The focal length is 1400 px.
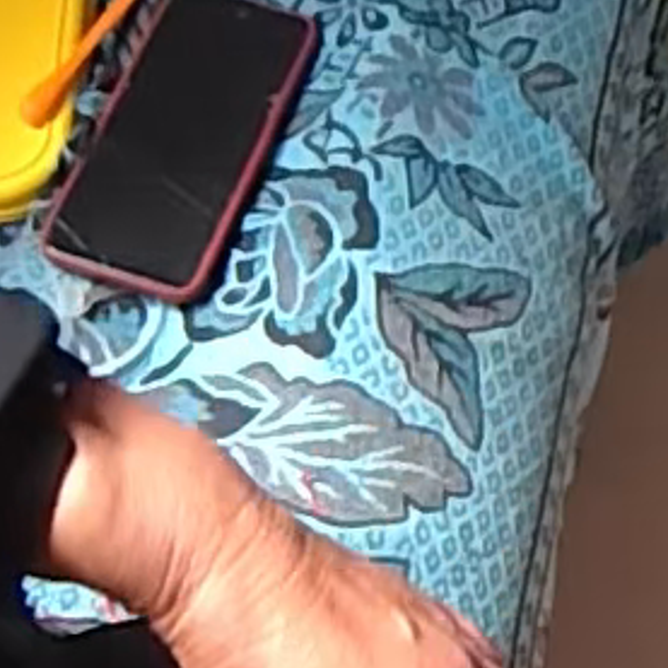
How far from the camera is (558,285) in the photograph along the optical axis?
25.92 inches

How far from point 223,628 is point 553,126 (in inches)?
15.09

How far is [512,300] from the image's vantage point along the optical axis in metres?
0.638

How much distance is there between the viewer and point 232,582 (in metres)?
0.368

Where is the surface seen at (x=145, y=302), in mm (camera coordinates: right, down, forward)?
(-84, -13, 634)

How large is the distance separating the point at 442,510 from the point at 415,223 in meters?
0.132

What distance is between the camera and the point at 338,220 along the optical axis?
0.626 m

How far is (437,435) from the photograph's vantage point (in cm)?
59.4

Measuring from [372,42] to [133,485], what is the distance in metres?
0.357

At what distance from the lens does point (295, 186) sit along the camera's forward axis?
25.56 inches

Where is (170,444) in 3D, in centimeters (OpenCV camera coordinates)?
(-4.5, 3.0, 38.4)

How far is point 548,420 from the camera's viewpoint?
0.636 metres

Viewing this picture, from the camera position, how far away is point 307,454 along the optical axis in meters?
0.573

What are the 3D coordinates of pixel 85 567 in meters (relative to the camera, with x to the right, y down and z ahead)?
(-0.065, 0.062, 0.369)

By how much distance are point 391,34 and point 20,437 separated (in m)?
0.372

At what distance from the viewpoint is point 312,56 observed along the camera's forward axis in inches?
27.01

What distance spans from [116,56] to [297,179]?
0.380 feet
